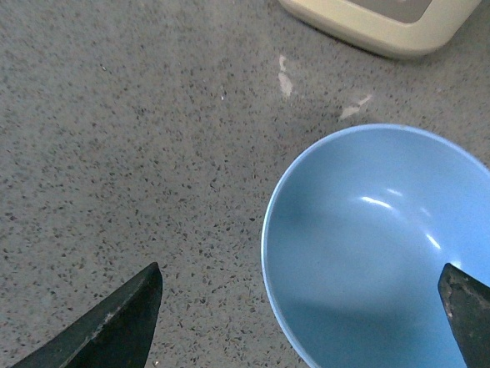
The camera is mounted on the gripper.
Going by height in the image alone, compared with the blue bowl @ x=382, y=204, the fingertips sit lower.
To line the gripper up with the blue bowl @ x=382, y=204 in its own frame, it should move 2.6 inches to the right and 1.4 inches down.
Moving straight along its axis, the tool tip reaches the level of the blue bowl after 4.2 inches.
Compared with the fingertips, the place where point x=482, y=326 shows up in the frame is lower.
